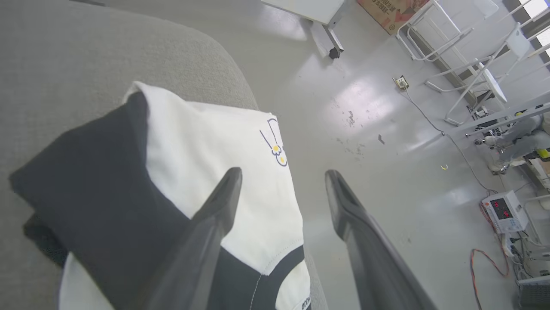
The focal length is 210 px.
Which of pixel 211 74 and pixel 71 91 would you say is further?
pixel 211 74

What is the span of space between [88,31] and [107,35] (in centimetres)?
1.5

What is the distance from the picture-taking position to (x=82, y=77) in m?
0.17

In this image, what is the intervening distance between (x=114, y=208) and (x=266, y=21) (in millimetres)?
1080

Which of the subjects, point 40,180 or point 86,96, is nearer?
point 40,180

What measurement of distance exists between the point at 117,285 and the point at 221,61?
10.42 inches

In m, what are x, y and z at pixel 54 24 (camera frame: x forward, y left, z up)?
(0.182, 0.202, 0.120)

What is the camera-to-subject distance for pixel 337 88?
1061mm

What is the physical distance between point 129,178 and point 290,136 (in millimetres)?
636

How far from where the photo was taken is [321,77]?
1.02 meters

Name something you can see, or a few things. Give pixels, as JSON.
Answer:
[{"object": "folded garment", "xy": [206, 146]}]

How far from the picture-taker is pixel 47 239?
0.12 m

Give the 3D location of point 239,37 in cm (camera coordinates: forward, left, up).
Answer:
(82.8, 13.4, 46.0)

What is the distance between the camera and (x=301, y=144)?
2.531 feet

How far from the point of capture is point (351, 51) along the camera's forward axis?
4.404ft

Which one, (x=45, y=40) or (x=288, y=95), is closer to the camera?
(x=45, y=40)

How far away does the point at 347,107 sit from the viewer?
3.391ft

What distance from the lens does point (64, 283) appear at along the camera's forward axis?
0.12 meters
